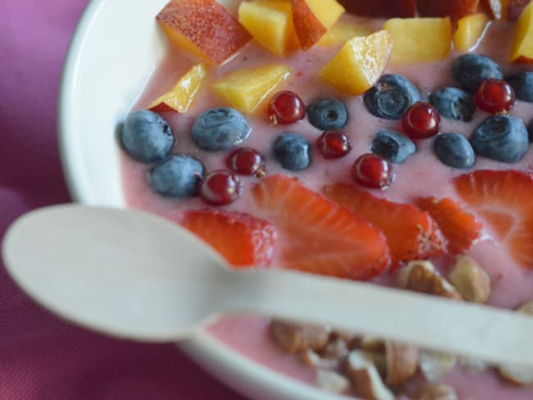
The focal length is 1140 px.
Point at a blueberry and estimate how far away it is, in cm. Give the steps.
Location: (220, 129)
Endpoints: (191, 133), (249, 125)
Span in the image = sqrt((249 - 191)^2 + (133 - 125)^2) = 59 px
Real span: about 1.4 cm
Depth = focal length * real span / span in the image = 1140 * 1.4 / 59 = 27.1 cm
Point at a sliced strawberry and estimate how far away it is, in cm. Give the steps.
Location: (321, 232)
Endpoints: (253, 188), (380, 271)
Span in the image = sqrt((380 - 253)^2 + (271 - 188)^2) = 152 px
Real span: about 3.4 cm
Depth = focal length * real span / span in the image = 1140 * 3.4 / 152 = 25.5 cm
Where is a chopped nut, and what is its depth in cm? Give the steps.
Location: (426, 280)
Endpoints: (401, 270), (460, 295)
Span in the image = sqrt((460 - 401)^2 + (295 - 270)^2) = 64 px
Real span: about 1.4 cm
Depth = focal length * real span / span in the image = 1140 * 1.4 / 64 = 24.9 cm
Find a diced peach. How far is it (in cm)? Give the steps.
Location: (359, 63)
Endpoints: (332, 84), (391, 37)
Span in the image = sqrt((391 - 332)^2 + (84 - 37)^2) = 75 px
Real span: about 1.9 cm
Depth = focal length * real span / span in the image = 1140 * 1.9 / 75 = 28.9 cm
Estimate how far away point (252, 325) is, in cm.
23.8
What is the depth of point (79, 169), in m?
0.243
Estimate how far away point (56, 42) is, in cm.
32.9
